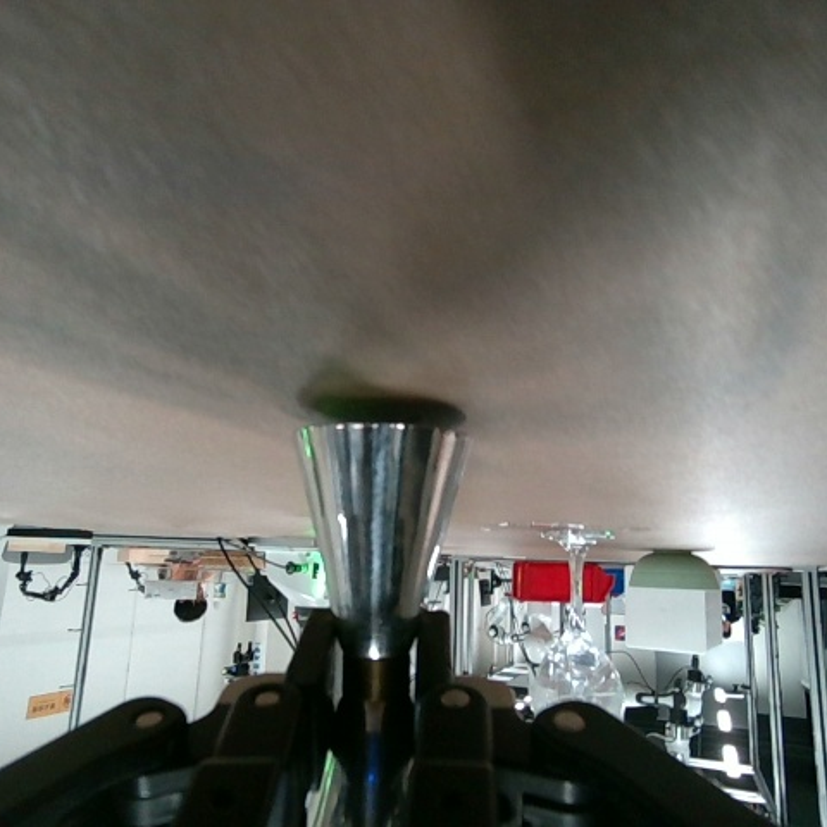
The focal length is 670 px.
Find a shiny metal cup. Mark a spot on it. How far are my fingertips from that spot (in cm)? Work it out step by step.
Where the fingertips would meet: at (377, 673), depth: about 16.4 cm
Shiny metal cup: at (381, 478), depth: about 13.4 cm
Ahead = object depth - fingertip depth = 13.4 - 16.4 = -3.0 cm
Right of the fingertips: about 0.3 cm
Down from the fingertips: about -5.1 cm
Total distance = sqrt(ahead^2 + right^2 + down^2) = sqrt((-3.0)^2 + 0.3^2 + (-5.1)^2) = 5.9 cm
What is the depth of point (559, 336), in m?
0.098
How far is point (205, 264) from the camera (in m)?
0.078
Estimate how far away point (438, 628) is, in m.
0.149
